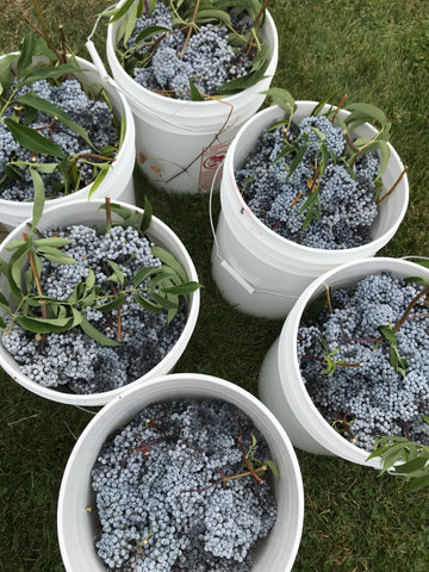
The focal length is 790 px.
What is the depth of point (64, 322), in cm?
112.9
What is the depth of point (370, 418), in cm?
118.8
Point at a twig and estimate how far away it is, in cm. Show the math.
Pixel: (36, 279)
Edges: (25, 232), (45, 317)
Span in pixels = √((45 − 25)² + (317 − 232)²) = 87 px
Actual span ≈ 12.6 cm
Depth = focal length × actual span / span in pixels = 790 × 12.6 / 87 = 114.4 cm
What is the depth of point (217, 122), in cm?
134.7
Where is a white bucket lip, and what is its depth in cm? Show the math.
Pixel: (283, 238)
Edges: (225, 157), (390, 231)
Span in pixels = √((390 − 225)² + (231 − 157)²) = 181 px
Actual span ≈ 29.0 cm
Depth = focal length × actual span / span in pixels = 790 × 29.0 / 181 = 126.6 cm
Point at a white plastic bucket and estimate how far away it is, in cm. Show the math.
Pixel: (267, 252)
Edges: (219, 287), (391, 147)
Span in pixels = √((391 − 219)² + (287 − 147)²) = 222 px
Actual span ≈ 36.7 cm
Depth = focal length × actual span / span in pixels = 790 × 36.7 / 222 = 130.6 cm
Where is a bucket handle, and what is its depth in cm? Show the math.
Pixel: (130, 95)
Edges: (85, 45), (218, 134)
Span in pixels = √((218 − 85)² + (134 − 45)²) = 160 px
Actual span ≈ 26.9 cm
Depth = focal length × actual span / span in pixels = 790 × 26.9 / 160 = 132.8 cm
